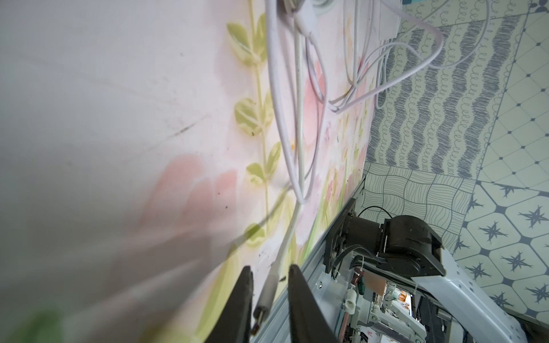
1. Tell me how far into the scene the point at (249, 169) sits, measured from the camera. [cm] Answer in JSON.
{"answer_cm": 11.1}
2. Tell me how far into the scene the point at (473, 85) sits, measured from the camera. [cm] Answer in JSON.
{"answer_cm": 47.7}
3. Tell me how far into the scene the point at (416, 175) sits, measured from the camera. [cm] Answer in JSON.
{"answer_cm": 56.8}
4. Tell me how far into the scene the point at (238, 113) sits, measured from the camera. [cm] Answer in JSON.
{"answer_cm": 9.6}
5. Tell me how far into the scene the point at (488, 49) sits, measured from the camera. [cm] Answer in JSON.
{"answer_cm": 45.4}
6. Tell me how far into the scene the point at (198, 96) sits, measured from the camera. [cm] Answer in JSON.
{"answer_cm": 7.5}
